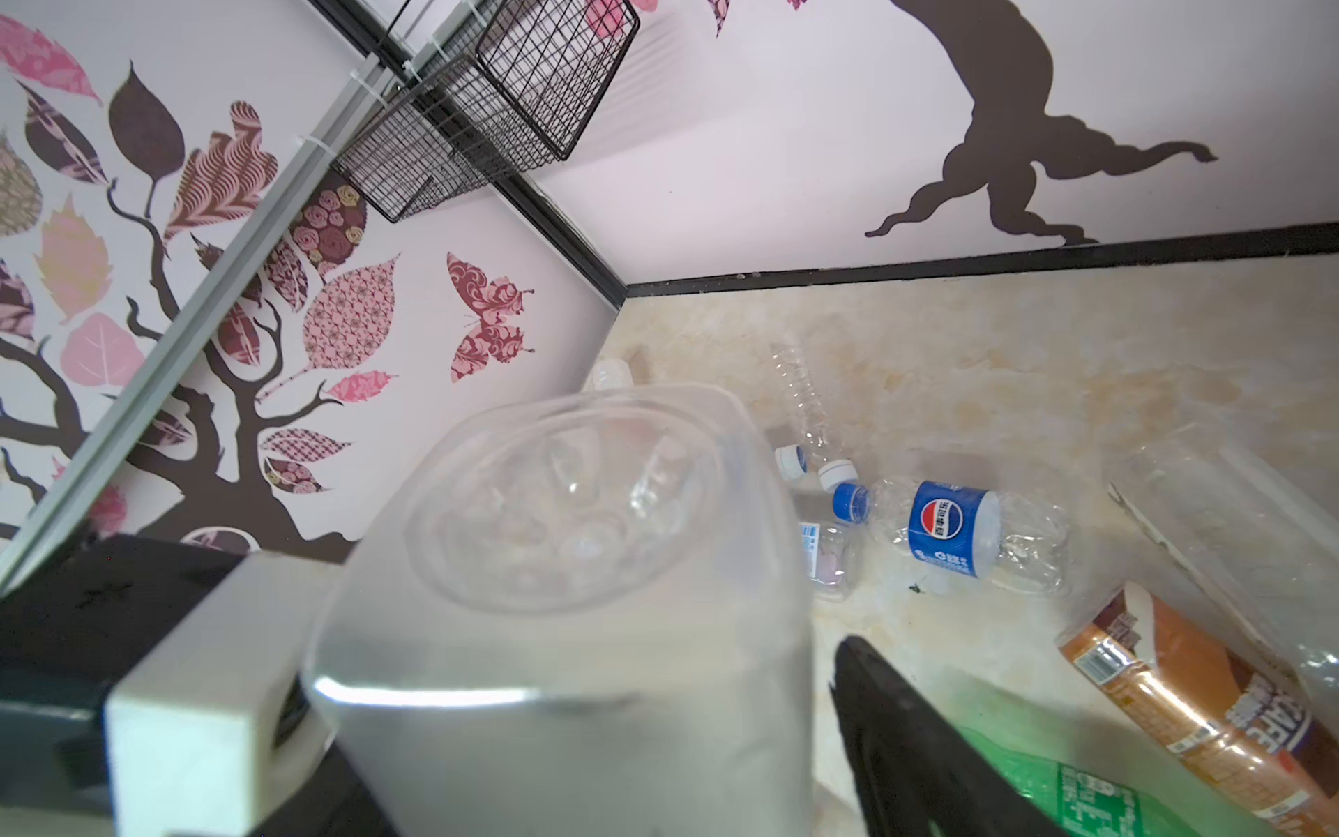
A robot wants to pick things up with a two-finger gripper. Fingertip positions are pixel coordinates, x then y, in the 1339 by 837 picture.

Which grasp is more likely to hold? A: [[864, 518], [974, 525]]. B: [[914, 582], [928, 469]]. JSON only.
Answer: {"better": "B", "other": "too_narrow"}

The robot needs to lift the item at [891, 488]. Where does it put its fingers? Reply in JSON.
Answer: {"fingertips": [[906, 572], [924, 474]]}

